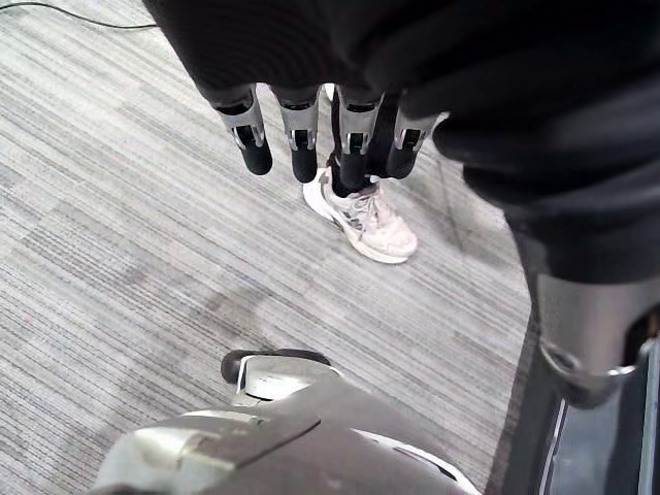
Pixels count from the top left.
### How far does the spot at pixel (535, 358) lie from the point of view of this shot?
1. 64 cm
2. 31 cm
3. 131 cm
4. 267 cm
1.

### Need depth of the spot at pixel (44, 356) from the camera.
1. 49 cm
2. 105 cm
1.

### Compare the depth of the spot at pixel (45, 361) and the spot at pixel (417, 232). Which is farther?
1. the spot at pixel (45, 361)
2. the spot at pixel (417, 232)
2.

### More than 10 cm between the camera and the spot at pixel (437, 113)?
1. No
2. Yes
1.

